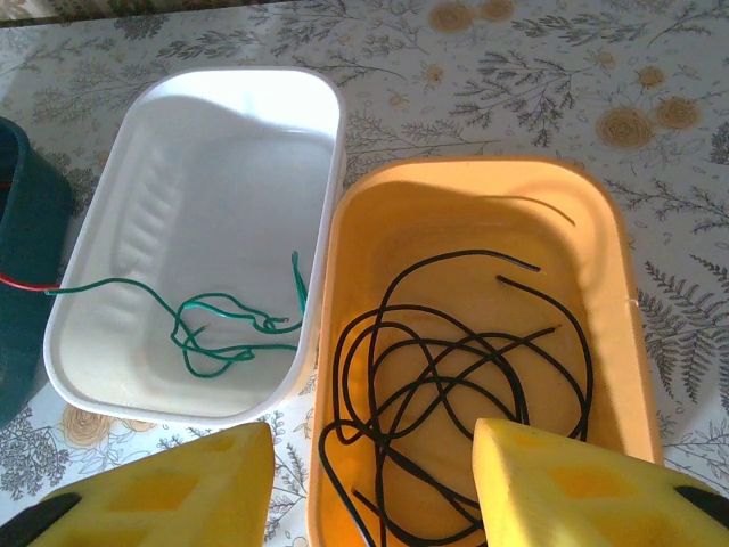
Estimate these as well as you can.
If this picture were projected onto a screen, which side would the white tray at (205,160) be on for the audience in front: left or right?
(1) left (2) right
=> (1) left
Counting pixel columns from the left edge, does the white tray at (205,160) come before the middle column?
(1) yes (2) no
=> (1) yes
